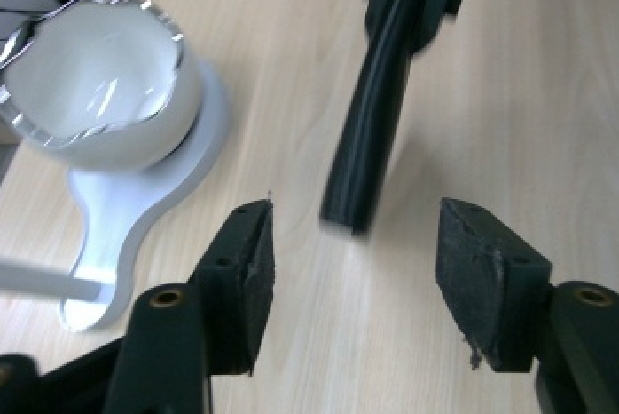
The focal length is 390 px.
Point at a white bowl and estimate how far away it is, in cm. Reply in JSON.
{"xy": [98, 95], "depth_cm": 31.7}
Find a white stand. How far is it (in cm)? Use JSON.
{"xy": [123, 199], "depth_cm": 31.5}
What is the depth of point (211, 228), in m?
0.295
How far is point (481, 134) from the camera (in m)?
0.254
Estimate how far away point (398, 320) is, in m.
0.229
